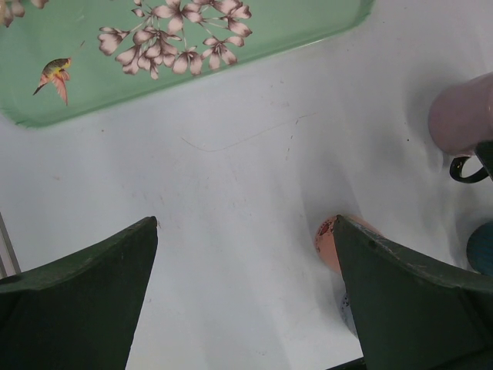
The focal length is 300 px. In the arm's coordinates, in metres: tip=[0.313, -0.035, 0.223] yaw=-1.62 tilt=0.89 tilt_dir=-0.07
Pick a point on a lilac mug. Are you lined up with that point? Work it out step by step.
Lilac mug: at (461, 112)
Where the gripper would land if lowered vertically: (242, 203)
Gap right in the image ≈ 0.238 m
Gap up in the image ≈ 0.099 m
Image right, in the arm's axes = (cos(yaw), sin(yaw)) = (cos(-1.62), sin(-1.62)) = (-0.049, -0.999)
Image up, in the arm's axes = (-sin(yaw), cos(yaw)) = (0.999, -0.049)
Move = gap right × image right + gap up × image up = 0.238 × (-0.049, -0.999) + 0.099 × (0.999, -0.049) = (0.087, -0.243) m
Target = tip + move = (0.313, -0.035) + (0.087, -0.243) = (0.400, -0.278) m
Length of the move = √(0.087² + (-0.243)²) = 0.258 m
Lined up (within 0.02 m)? 0.258 ≥ 0.02, so no
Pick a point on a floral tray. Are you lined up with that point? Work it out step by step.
Floral tray: at (78, 57)
Where the gripper would land if lowered vertically: (242, 203)
Gap right in the image ≈ -0.189 m
Gap up in the image ≈ 0.169 m
Image right, in the arm's axes = (cos(yaw), sin(yaw)) = (cos(-1.62), sin(-1.62)) = (-0.049, -0.999)
Image up, in the arm's axes = (-sin(yaw), cos(yaw)) = (0.999, -0.049)
Move = gap right × image right + gap up × image up = -0.189 × (-0.049, -0.999) + 0.169 × (0.999, -0.049) = (0.178, 0.181) m
Target = tip + move = (0.313, -0.035) + (0.178, 0.181) = (0.491, 0.146) m
Length of the move = √(0.178² + 0.181²) = 0.254 m
Lined up (within 0.02 m)? 0.254 ≥ 0.02, so no
